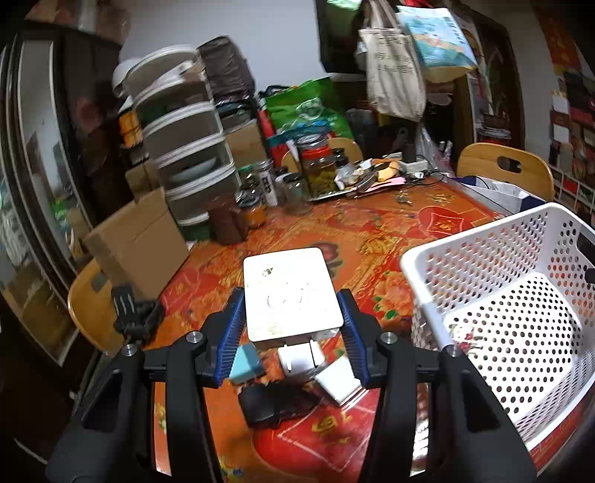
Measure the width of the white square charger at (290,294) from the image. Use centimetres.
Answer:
4.4 cm wide.
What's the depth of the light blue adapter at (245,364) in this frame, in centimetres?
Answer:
The camera is 24.3 cm from the light blue adapter at (245,364).
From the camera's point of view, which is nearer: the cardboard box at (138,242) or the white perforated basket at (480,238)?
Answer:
The white perforated basket is closer to the camera.
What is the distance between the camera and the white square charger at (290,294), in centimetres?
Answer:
Estimated at 10.9 cm.
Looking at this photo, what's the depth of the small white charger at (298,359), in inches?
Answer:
Looks like 9.1 in.
